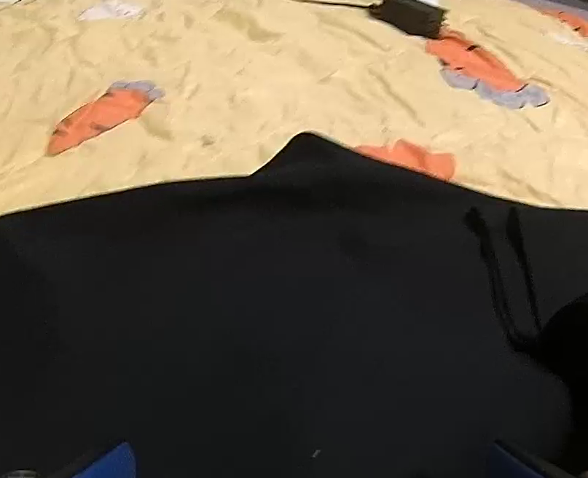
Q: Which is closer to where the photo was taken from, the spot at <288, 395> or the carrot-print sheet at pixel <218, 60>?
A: spot at <288, 395>
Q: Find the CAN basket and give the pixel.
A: Not in this picture.
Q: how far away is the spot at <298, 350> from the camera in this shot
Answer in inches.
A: 7.5
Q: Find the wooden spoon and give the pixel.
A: Wooden spoon not visible.
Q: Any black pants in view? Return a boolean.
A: True
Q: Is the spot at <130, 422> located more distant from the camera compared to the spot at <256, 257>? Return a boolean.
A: False
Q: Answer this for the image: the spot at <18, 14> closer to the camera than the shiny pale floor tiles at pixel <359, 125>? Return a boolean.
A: Not in frame.
